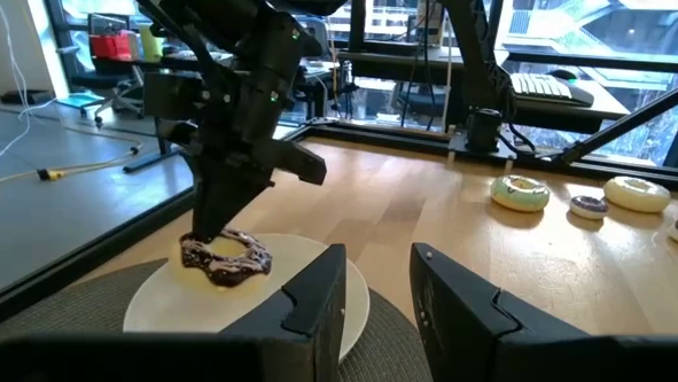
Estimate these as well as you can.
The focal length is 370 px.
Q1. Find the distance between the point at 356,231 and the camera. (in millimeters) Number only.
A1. 466

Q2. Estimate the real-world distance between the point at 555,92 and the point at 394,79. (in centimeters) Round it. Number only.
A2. 44

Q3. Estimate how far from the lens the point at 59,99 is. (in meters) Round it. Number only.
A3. 4.20

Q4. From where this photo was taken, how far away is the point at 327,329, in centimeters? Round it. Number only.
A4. 7

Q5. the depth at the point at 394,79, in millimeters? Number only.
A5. 1111

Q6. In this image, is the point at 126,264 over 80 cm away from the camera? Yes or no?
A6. no

